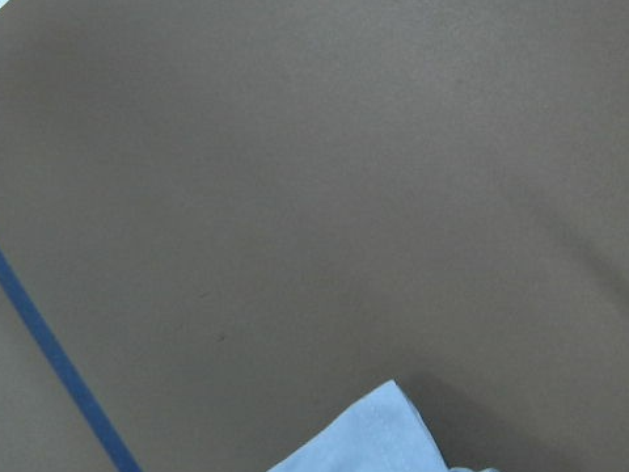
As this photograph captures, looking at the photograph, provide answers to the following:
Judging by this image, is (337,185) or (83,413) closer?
(337,185)

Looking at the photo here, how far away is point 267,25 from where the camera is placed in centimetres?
27.7

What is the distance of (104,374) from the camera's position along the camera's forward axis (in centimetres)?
28.8

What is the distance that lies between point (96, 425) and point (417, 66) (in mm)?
220

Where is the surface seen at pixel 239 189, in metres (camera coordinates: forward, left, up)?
(0.274, 0.034, 0.021)

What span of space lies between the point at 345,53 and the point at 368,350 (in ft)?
0.421

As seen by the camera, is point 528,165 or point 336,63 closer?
point 528,165

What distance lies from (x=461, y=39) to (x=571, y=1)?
0.146ft

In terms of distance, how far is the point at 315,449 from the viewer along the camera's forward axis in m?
0.254

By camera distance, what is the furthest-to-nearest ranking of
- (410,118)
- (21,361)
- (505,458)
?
(21,361)
(410,118)
(505,458)

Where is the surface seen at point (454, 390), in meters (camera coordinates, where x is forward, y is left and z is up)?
(0.240, -0.055, -0.061)

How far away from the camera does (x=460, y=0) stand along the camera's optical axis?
252mm

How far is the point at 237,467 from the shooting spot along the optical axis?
26.5 centimetres

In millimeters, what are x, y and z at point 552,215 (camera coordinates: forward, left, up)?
(234, -92, 8)

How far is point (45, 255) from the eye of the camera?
0.302 meters

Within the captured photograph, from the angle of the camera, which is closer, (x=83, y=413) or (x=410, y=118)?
(x=410, y=118)

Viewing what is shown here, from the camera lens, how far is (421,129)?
0.822 feet

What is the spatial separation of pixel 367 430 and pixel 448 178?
0.352 ft

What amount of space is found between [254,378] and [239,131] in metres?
0.110

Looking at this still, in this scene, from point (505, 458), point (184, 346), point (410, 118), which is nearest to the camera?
point (505, 458)

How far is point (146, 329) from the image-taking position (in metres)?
0.283

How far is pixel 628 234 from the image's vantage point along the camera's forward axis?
0.227m
